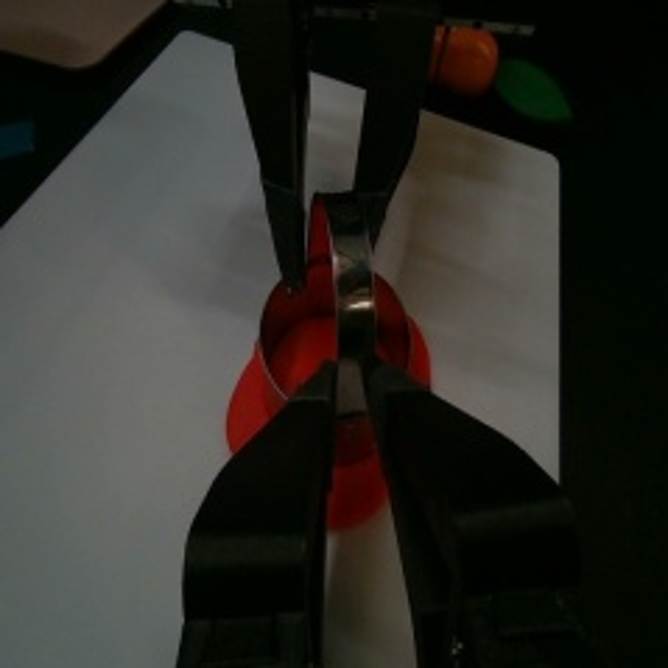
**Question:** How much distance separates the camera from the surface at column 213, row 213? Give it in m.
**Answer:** 0.231 meters

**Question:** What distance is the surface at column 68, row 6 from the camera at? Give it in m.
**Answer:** 0.312 meters

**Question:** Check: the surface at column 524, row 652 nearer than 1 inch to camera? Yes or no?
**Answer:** no

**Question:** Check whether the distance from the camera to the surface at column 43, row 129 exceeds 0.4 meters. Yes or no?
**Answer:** no

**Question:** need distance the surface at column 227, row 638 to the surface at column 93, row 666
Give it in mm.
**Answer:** 100 millimeters

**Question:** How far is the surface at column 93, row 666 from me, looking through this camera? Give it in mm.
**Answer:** 137 millimeters

